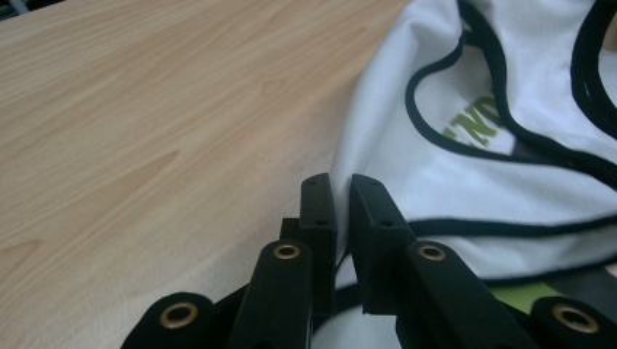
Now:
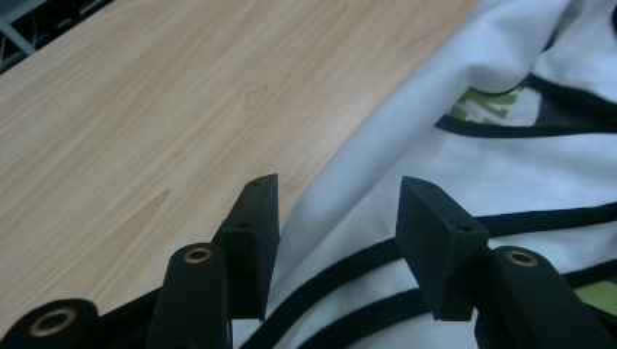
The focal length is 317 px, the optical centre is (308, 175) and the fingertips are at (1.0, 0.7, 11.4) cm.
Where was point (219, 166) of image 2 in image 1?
[230, 139]
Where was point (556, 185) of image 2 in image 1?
[521, 203]
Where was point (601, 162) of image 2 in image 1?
[560, 190]
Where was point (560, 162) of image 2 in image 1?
[526, 185]
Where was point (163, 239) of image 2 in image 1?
[168, 193]
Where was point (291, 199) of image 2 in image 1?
[295, 179]
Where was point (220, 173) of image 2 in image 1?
[230, 146]
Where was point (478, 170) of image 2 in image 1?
[459, 182]
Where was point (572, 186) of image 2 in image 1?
[533, 206]
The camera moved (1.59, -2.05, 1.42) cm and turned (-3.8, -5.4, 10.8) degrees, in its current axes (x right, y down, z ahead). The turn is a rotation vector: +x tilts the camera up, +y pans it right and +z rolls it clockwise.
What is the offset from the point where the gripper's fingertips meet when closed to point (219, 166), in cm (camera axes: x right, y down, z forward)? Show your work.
Same point in image 1: (230, 139)
Lens distortion: small
With the camera's turn undone = (230, 139) rotated by (3.8, 5.4, -10.8) degrees = (253, 131)
Disparity in y = 131 − 166 = -35 px
Pixels from centre = 131 − 175 = -44 px
Depth = (focal length × move down − pixels from centre × move ahead) / disparity = (317 × (-2.05) − (-44) × 1.42) / (-35) = (-649.85 − (-62.48)) / (-35) = -587.37 / (-35) = 16.8 cm
Right of the camera = (x − centre x) × depth / focal length = (219 − 308) × 16.8 / 317 = -4.7 cm
Down from the camera = (y − centre y) × depth / focal length = (166 − 175) × 16.8 / 317 = -0.5 cm
From the fingertips = (right, down, depth) − fingertips = (-4.7, -0.5, 16.8) − (1.0, 0.7, 11.4) = (-5.7, -1.2, 5.4) cm
Is that point where the fingertips would close? no
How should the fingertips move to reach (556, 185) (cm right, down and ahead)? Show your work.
Same point in image 1: (521, 203)
Lens distortion: small
With the camera's turn undone = (521, 203) rotated by (3.8, 5.4, -10.8) degrees = (567, 137)
Disparity in y = 137 − 185 = -48 px
Pixels from centre = 137 − 175 = -38 px
Depth = (focal length × move down − pixels from centre × move ahead) / disparity = (317 × (-2.05) − (-38) × 1.42) / (-48) = (-649.85 − (-53.96)) / (-48) = -595.89 / (-48) = 12.4 cm
Right of the camera = (x − centre x) × depth / focal length = (556 − 308) × 12.4 / 317 = 9.7 cm
Down from the camera = (y − centre y) × depth / focal length = (185 − 175) × 12.4 / 317 = 0.4 cm
From the fingertips = (right, down, depth) − fingertips = (9.7, 0.4, 12.4) − (1.0, 0.7, 11.4) = (8.7, -0.3, 1.0) cm
Is that point where the fingertips would close? no
